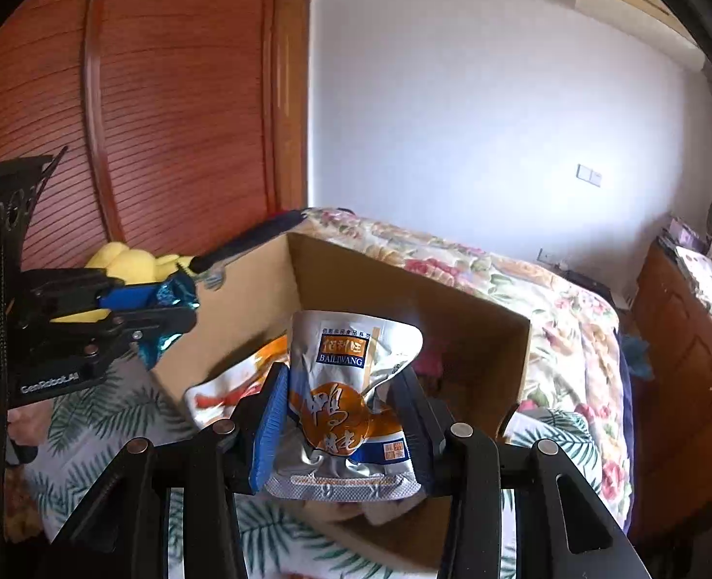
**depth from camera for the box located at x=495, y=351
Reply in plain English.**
That's 28.3 cm.

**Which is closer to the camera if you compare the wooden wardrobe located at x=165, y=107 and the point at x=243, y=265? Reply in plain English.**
The point at x=243, y=265 is the nearer one.

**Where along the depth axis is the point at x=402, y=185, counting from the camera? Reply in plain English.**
Maybe 191.8 cm.

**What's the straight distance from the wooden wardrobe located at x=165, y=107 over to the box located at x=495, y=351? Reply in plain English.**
approx 99.9 cm

